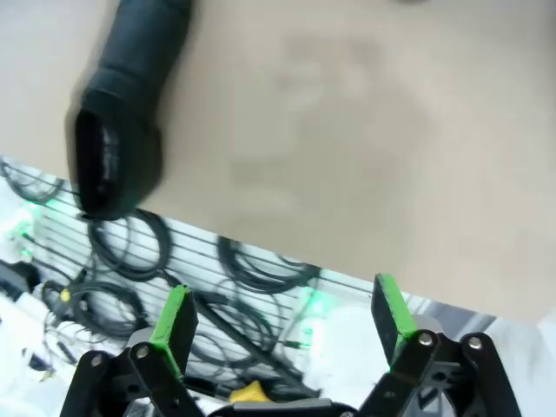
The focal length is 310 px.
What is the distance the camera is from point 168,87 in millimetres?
277

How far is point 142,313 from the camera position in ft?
2.066

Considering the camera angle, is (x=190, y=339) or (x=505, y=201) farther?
(x=505, y=201)

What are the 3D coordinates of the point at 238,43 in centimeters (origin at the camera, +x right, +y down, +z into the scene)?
(-3.6, -15.5, 25.1)

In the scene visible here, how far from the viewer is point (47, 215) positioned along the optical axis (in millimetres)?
565

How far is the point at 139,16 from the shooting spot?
20.3cm

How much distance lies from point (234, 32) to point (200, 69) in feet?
0.156

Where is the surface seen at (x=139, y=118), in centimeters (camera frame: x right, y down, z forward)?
(-11.2, -7.9, 22.8)

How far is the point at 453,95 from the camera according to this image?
0.241 metres

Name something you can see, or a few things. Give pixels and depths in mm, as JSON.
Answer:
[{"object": "blurred shoe", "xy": [116, 131], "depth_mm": 213}]

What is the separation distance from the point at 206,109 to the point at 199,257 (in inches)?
12.84

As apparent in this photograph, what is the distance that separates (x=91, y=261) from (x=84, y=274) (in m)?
0.037

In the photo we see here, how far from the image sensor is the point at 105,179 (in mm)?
240

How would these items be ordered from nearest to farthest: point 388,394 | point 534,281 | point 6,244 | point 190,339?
point 388,394 < point 190,339 < point 534,281 < point 6,244

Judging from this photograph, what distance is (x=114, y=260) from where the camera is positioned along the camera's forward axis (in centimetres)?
56.7

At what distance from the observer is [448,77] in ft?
0.769

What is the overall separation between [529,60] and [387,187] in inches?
8.01

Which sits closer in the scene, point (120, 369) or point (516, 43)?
point (120, 369)
